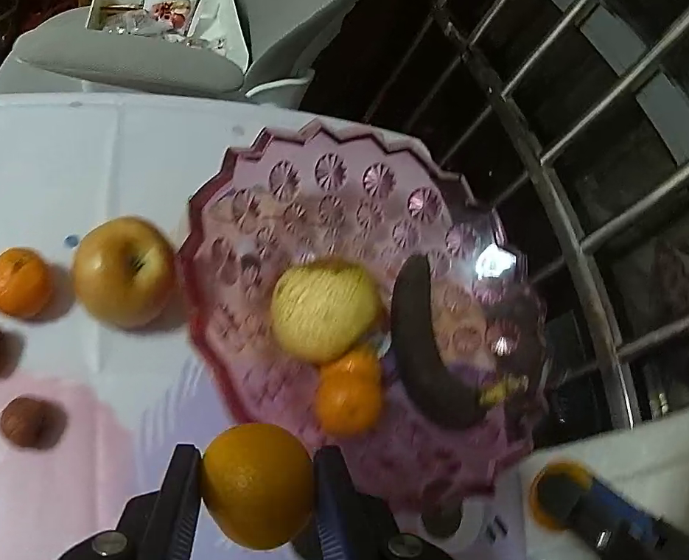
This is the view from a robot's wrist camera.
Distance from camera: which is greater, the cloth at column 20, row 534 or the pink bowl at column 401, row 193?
As for the cloth at column 20, row 534 and the pink bowl at column 401, row 193, the farther away is the pink bowl.

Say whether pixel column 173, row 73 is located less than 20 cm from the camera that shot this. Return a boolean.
false

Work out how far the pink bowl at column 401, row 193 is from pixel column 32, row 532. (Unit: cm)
The pink bowl at column 401, row 193 and pixel column 32, row 532 sit about 36.0 cm from each other.

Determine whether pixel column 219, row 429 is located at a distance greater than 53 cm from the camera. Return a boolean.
false

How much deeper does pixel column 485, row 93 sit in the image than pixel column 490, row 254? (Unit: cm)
With pixel column 490, row 254 set to zero depth, pixel column 485, row 93 sits at 20.0 cm.

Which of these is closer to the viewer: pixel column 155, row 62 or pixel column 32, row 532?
Of pixel column 155, row 62 and pixel column 32, row 532, the lower depth value goes to pixel column 32, row 532.

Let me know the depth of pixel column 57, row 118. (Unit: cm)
Pixel column 57, row 118 is at a depth of 31.6 cm.

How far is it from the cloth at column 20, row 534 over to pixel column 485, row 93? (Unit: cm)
The 3D distance between the cloth at column 20, row 534 and pixel column 485, row 93 comes to 67.7 cm.

